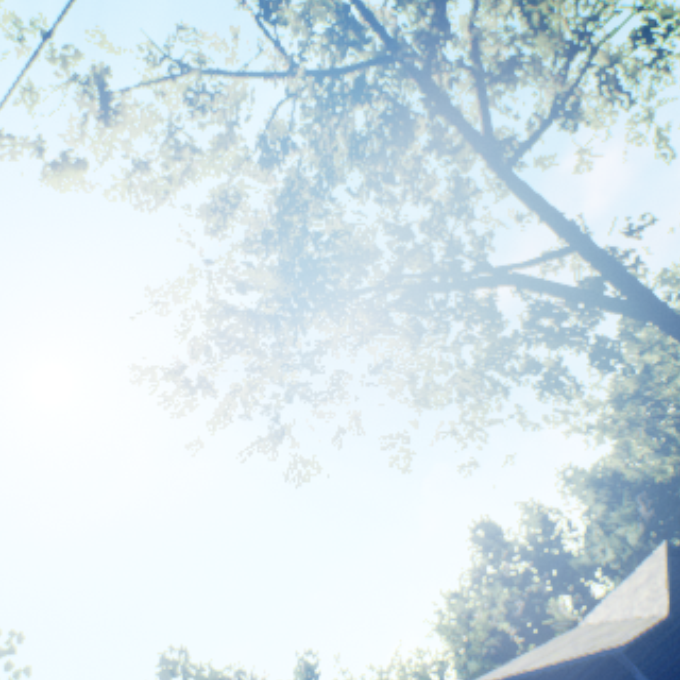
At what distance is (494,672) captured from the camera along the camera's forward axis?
24353 mm

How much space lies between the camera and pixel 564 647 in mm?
24614

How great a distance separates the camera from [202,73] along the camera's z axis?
1546cm

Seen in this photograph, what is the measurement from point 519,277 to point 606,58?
6148 millimetres

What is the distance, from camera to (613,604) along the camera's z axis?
96.2ft

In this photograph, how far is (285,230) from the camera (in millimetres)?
15608

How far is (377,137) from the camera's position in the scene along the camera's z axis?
18406 millimetres

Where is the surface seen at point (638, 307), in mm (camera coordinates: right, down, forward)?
(6643, -713, 16084)

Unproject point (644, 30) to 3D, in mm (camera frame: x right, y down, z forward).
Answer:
(6221, -6388, 15020)

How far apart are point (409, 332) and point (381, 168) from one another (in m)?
7.07

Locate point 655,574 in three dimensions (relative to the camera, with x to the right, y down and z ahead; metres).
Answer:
(12.22, 9.27, 27.56)

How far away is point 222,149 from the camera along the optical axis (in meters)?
18.1

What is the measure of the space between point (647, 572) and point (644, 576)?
0.86 ft

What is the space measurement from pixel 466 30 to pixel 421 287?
6.90 m

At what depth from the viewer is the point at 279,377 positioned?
19479 millimetres

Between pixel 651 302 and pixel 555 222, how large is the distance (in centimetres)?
279

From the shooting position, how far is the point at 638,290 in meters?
16.0
